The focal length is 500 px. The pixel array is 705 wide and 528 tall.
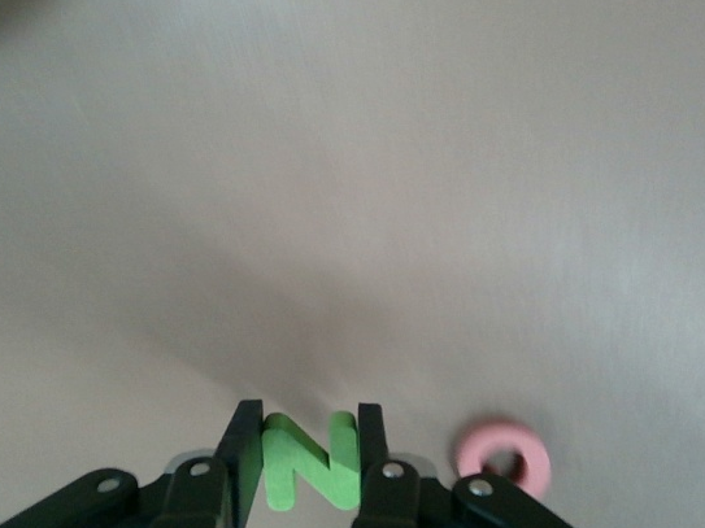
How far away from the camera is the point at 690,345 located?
0.182 m

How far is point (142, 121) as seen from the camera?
0.582 feet

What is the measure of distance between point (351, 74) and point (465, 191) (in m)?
0.056

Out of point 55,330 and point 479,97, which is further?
point 55,330

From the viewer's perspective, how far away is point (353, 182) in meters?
0.178

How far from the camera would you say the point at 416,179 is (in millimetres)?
176

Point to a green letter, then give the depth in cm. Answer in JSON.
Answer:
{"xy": [307, 463], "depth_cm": 15.2}

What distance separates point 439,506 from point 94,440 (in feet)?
0.508

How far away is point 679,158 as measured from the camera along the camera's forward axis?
0.170 m

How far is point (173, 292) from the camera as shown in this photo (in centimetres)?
18.9

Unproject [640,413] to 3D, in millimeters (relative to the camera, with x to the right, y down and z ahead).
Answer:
(106, 55, 187)

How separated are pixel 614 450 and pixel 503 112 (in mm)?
132

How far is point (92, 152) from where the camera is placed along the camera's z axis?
0.181 metres

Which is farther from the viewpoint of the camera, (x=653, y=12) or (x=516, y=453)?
(x=516, y=453)

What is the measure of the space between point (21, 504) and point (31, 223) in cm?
12.1

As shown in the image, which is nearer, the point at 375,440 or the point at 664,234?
the point at 375,440

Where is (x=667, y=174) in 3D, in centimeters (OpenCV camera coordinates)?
(10.7, -3.0, 17.1)

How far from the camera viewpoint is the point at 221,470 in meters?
0.117
